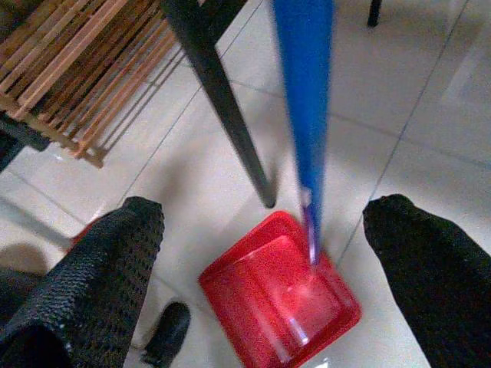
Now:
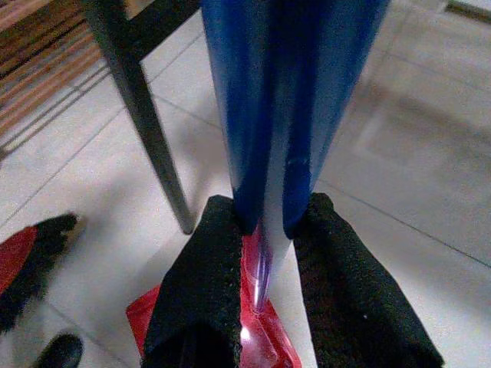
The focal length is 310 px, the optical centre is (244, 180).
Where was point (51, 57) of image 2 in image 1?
[128, 58]
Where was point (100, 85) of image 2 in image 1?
[172, 76]
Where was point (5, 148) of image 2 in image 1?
[104, 147]
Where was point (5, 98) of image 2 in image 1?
[97, 104]
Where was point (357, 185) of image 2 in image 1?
[450, 139]
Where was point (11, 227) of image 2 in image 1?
hidden
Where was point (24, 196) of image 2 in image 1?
[124, 186]
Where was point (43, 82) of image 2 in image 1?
[125, 82]
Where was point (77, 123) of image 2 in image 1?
[158, 115]
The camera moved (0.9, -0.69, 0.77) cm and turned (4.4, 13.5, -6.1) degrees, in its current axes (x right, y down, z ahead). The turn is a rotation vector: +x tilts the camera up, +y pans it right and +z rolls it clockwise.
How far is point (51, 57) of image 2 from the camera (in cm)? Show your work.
Match in image 1: (128, 58)
Lens distortion: small
With the camera's turn undone = (128, 58) rotated by (-4.4, -13.5, 6.1) degrees = (55, 55)
Shift in x = 55 - 51 = 4 px, too small to triangulate
Depth: about 84.2 cm
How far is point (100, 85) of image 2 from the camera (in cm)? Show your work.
Match in image 1: (172, 76)
Lens distortion: small
With the camera's turn undone = (172, 76) rotated by (-4.4, -13.5, 6.1) degrees = (103, 83)
Shift in x = 103 - 100 = 3 px, too small to triangulate
Depth: about 85.3 cm
